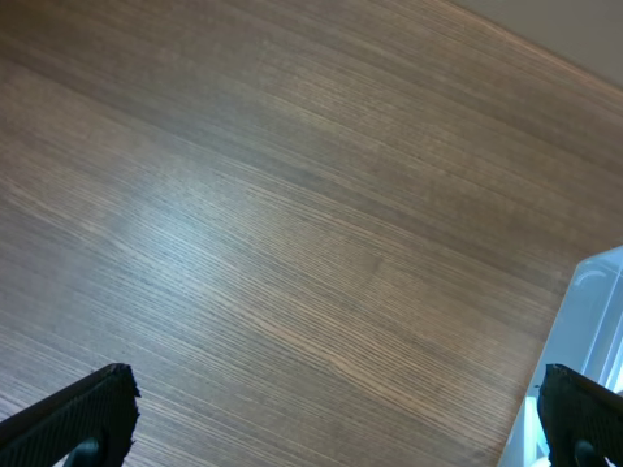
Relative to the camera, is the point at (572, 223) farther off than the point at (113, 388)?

yes

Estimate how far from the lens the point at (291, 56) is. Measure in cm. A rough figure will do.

about 40 cm

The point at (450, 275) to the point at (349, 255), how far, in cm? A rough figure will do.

about 9 cm

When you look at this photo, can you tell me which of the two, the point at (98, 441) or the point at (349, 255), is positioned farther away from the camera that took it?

the point at (349, 255)

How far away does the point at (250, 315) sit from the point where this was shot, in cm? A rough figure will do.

about 34 cm

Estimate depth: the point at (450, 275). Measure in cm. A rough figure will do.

about 35 cm

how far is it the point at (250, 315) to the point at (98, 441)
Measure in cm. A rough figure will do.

about 25 cm

